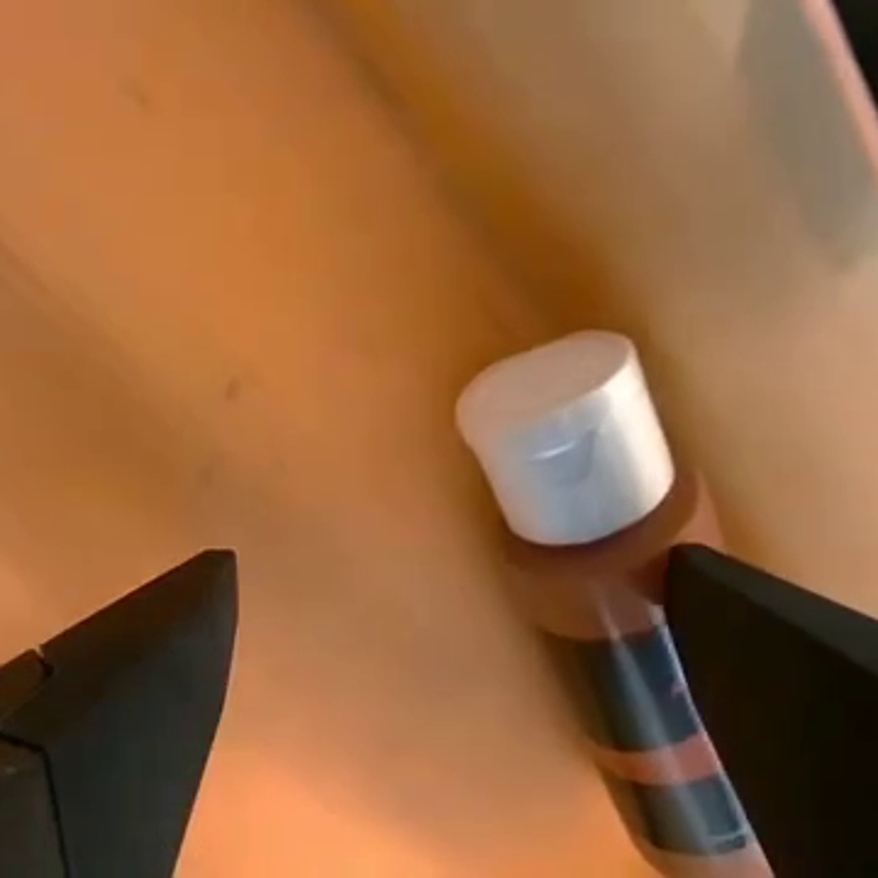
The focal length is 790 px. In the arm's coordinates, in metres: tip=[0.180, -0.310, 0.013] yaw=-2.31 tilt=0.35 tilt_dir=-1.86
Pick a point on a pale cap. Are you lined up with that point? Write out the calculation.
Pale cap: at (576, 454)
Going straight down, the gripper lands at: (411, 522)
Gap right in the picture ≈ 0.013 m
Gap up in the picture ≈ 0.016 m
Picture right, in the arm's axes = (cos(yaw), sin(yaw)) = (cos(-2.31), sin(-2.31)) = (-0.674, -0.739)
Picture up, in the arm's axes = (-sin(yaw), cos(yaw)) = (0.739, -0.674)
Move = gap right × picture right + gap up × picture up = 0.013 × (-0.674, -0.739) + 0.016 × (0.739, -0.674) = (0.003, -0.020) m
Target = tip + move = (0.180, -0.310) + (0.003, -0.020) = (0.183, -0.330) m
Length of the move = √(0.003² + (-0.020)²) = 0.02022 m
Lined up (within 0.02 m)? 0.02022 ≥ 0.02, so no
